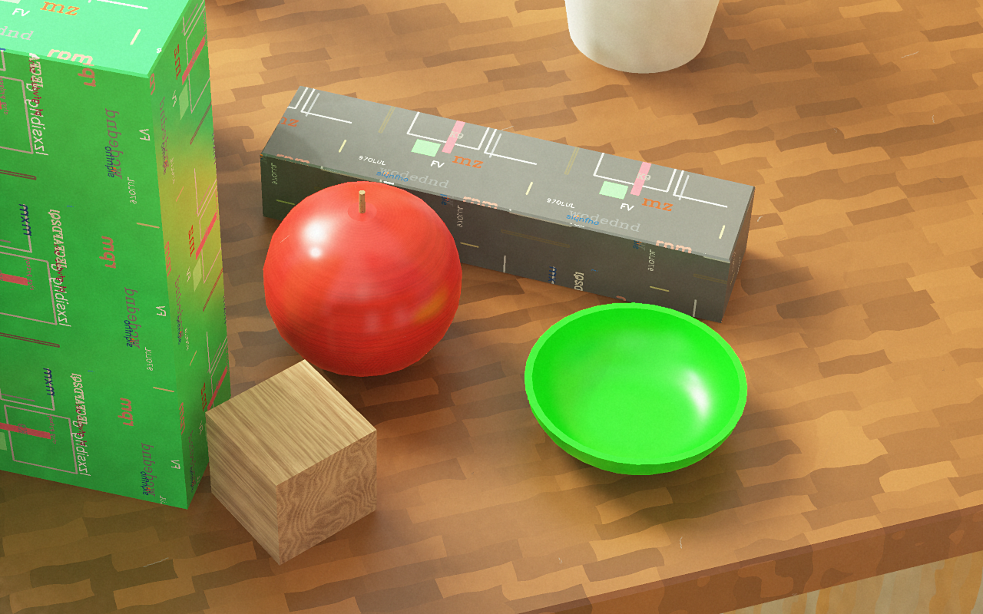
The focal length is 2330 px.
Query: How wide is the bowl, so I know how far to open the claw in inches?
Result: 3.5 inches
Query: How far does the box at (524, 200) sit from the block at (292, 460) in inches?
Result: 7.1 inches
